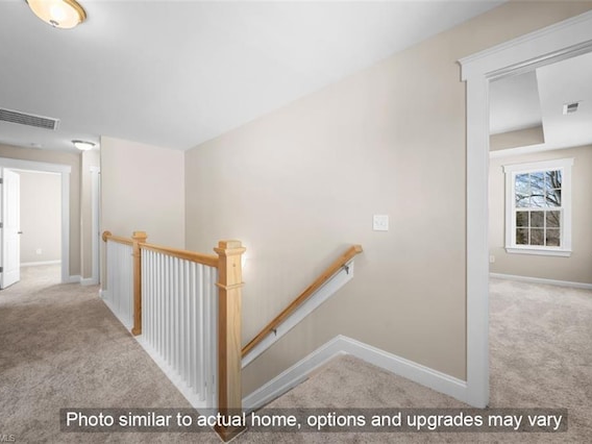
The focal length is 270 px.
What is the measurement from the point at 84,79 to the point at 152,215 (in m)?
2.38

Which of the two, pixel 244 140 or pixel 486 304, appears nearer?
pixel 486 304

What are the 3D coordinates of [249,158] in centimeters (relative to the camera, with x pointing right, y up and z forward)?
(-57, 79, 345)

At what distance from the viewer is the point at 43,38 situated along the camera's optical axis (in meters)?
1.89

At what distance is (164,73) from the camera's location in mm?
2358

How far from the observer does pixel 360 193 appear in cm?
219

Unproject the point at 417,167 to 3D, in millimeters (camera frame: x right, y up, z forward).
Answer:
(837, 376, 1852)

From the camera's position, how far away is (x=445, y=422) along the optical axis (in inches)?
57.4

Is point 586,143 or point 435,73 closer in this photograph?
point 435,73

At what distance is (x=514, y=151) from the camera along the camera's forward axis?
186 inches

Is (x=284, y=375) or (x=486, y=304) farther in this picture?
(x=284, y=375)

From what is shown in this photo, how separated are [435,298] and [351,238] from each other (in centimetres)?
76

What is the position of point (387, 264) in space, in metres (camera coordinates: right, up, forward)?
(0.68, -0.31, 2.01)

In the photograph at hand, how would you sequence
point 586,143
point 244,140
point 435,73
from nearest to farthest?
point 435,73 < point 244,140 < point 586,143

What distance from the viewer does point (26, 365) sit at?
2.16m

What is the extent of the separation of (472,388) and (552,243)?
4733mm

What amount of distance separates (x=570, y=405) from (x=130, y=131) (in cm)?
509

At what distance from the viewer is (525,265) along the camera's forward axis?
192 inches

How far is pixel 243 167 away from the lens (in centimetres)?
355

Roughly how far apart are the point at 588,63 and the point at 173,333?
13.1 feet

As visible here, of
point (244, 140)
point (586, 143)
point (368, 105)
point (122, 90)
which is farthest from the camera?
point (586, 143)

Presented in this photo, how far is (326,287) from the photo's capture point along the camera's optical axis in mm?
2420

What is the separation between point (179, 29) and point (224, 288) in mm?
1691
